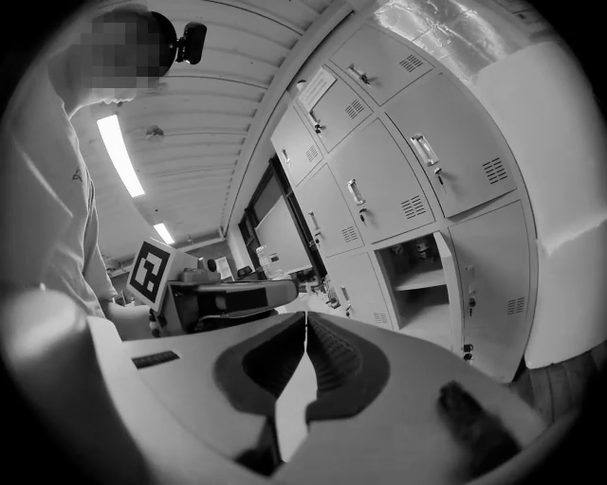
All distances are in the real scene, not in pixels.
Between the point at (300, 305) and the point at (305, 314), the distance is 5.9 feet.
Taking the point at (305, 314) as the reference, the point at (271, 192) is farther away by 8.1 feet.
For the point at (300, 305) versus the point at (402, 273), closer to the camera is the point at (402, 273).
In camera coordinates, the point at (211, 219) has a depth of 11.5 feet.
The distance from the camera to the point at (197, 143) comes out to 4.9 feet.
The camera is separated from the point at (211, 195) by 8.8 feet.
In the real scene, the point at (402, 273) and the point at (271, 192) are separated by 8.1 feet, point to point.
